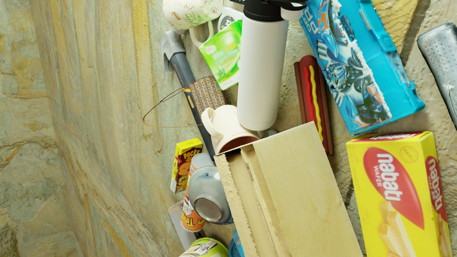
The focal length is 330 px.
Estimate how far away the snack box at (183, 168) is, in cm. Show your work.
Opposite edges: (189, 139), (182, 190)
True size parallel to the image plane ≈ 12.9 cm
Size in the image = √((189 − 182)² + (190 − 139)²) = 51 px
Distance = focal length × true size / size in the image = 330 × 12.9 / 51 = 83.5 cm
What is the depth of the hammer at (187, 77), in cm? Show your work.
Opposite edges: (180, 29), (210, 158)
True size parallel to the image plane ≈ 29.4 cm
Size in the image = √((210 − 180)² + (158 − 29)²) = 132 px
Distance = focal length × true size / size in the image = 330 × 29.4 / 132 = 73.5 cm
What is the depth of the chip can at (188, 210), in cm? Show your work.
Opposite edges: (204, 153), (190, 232)
True size parallel to the image plane ≈ 19.4 cm
Size in the image = √((204 − 190)² + (232 − 153)²) = 80 px
Distance = focal length × true size / size in the image = 330 × 19.4 / 80 = 80.0 cm
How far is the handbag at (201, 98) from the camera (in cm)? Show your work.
Opposite edges: (149, 125), (226, 90)
True size parallel to the image plane ≈ 17.7 cm
Size in the image = √((226 − 149)² + (125 − 90)²) = 85 px
Distance = focal length × true size / size in the image = 330 × 17.7 / 85 = 68.7 cm
